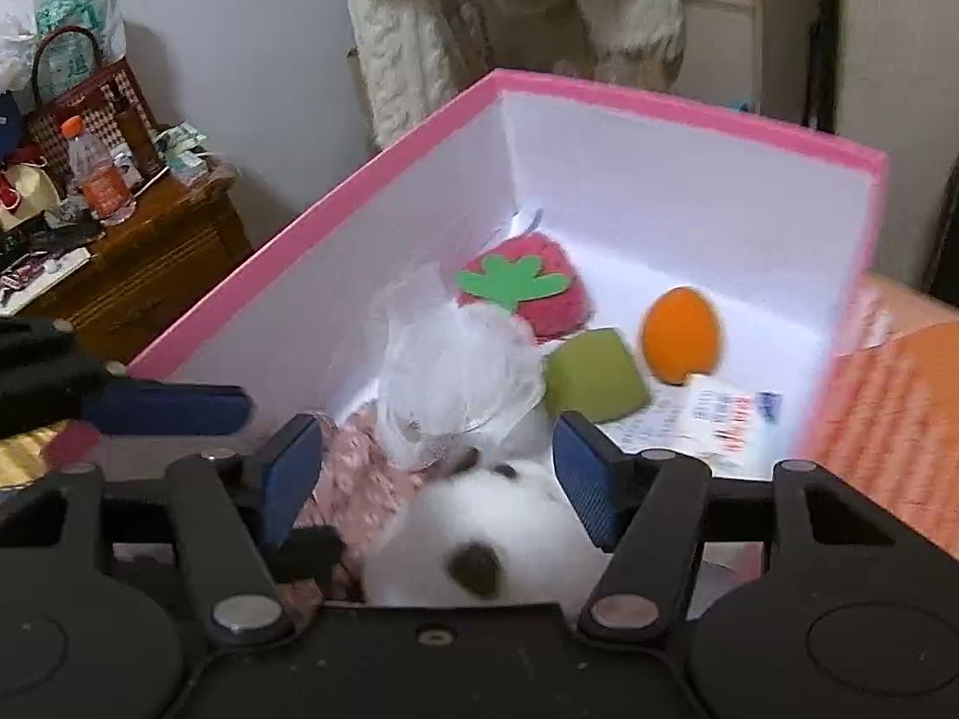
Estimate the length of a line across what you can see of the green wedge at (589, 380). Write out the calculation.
Real span ≈ 4.2 cm
Opposite edges: (573, 335), (606, 423)
Apparent span = sqrt((606 - 573)^2 + (423 - 335)^2) = 94 px
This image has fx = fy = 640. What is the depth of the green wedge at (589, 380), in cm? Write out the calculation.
Depth = focal length * real span / apparent span = 640 * 4.2 / 94 = 28.6 cm
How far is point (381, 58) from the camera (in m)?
0.792
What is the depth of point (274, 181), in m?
1.405
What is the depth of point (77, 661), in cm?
4.4
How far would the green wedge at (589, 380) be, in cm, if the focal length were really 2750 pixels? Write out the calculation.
Depth = focal length * real span / apparent span = 2750 * 4.2 / 94 = 122.9 cm
